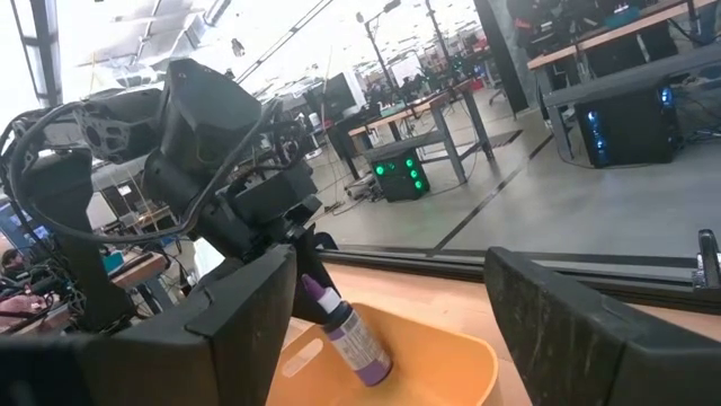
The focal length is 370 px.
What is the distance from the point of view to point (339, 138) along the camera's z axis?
455.2 cm

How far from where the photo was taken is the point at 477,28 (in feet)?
13.679

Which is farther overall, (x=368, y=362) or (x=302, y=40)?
(x=302, y=40)

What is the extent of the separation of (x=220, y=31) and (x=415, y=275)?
5.316 meters

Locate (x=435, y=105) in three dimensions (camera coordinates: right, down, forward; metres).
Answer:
(0.702, -0.882, 3.351)

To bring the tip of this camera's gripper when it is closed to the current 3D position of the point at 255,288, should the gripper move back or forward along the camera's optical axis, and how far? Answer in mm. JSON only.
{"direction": "back", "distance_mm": 35}

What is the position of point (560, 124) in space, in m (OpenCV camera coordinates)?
(1.629, -0.621, 2.931)

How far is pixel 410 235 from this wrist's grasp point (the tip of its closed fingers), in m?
2.867

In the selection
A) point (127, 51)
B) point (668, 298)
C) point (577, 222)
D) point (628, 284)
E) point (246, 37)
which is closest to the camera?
point (668, 298)

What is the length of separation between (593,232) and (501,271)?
2.230m

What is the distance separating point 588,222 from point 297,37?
13.275ft

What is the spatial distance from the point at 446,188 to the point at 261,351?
3584 mm

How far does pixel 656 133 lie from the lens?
2.265m

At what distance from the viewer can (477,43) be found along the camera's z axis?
420.9 cm

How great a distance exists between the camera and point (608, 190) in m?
2.271

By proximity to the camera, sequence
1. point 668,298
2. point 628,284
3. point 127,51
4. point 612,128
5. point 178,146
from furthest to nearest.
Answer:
point 127,51
point 612,128
point 628,284
point 668,298
point 178,146

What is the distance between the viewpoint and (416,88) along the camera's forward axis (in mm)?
4100

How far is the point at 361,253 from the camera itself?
25.99 inches

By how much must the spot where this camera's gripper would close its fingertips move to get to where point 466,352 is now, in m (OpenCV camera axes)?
(0.067, 0.090, 0.153)

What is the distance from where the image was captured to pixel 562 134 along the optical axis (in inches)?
116.46

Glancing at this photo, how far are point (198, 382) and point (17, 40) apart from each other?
4622 millimetres

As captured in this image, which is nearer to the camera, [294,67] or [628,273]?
[628,273]

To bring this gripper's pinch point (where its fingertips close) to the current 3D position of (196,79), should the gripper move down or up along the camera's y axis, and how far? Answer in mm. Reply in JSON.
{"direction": "up", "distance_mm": 112}

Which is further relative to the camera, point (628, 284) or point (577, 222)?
point (577, 222)

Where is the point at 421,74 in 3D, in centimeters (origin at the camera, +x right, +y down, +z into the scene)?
(70.1, -141.0, 406.3)

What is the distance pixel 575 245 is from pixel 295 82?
158.67 inches

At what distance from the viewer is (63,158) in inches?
18.29
